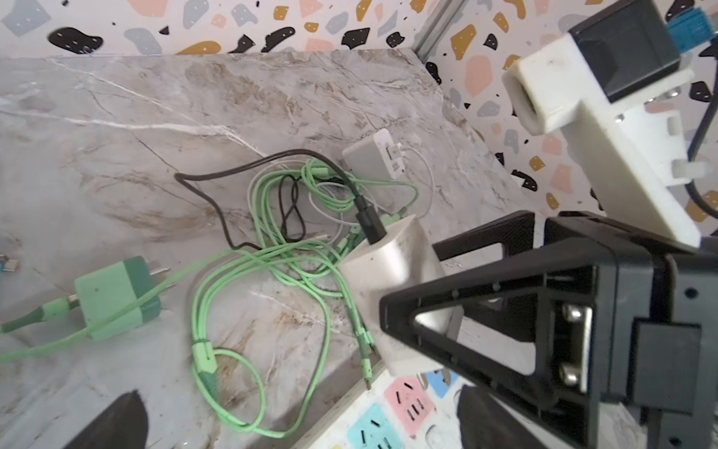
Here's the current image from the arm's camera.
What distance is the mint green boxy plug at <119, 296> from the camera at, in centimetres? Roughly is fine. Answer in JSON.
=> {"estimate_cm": 22}
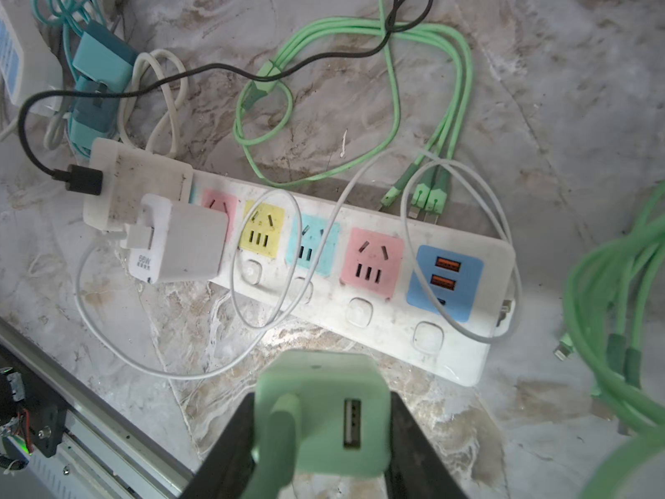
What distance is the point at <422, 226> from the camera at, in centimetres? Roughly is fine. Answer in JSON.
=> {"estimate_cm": 16}
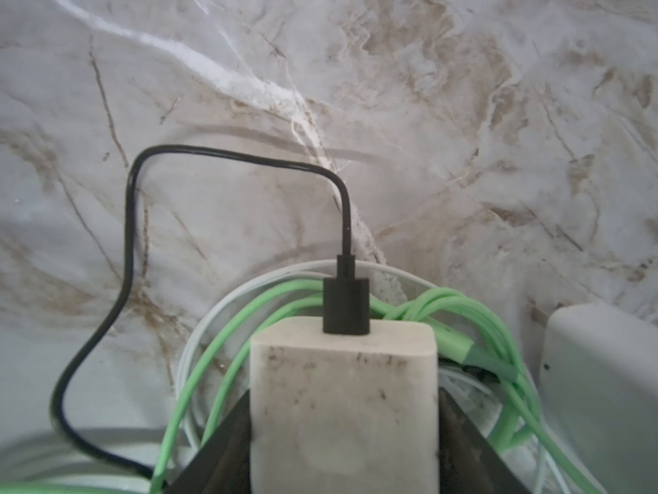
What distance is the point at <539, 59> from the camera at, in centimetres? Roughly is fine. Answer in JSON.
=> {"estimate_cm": 13}
